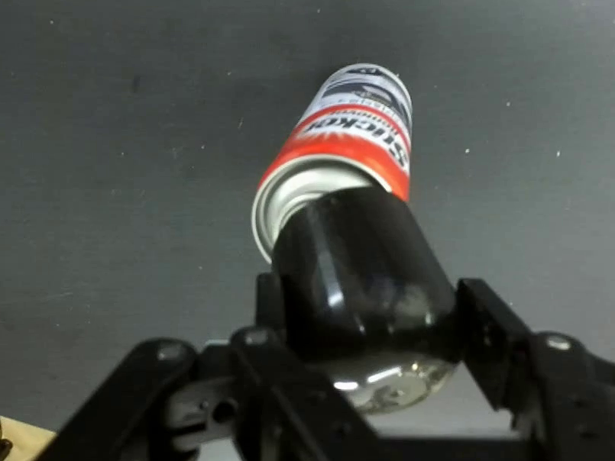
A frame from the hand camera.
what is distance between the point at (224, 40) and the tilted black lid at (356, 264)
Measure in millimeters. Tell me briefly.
approx 203 mm
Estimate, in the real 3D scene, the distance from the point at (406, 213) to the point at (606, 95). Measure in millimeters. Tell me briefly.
About 177 mm.
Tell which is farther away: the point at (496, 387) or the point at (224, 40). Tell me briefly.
The point at (224, 40), by depth.
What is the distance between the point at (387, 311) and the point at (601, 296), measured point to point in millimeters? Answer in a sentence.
I get 256 mm.
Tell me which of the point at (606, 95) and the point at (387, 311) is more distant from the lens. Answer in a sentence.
The point at (606, 95) is the more distant one.
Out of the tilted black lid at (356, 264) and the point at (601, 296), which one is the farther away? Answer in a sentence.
My answer is the point at (601, 296).
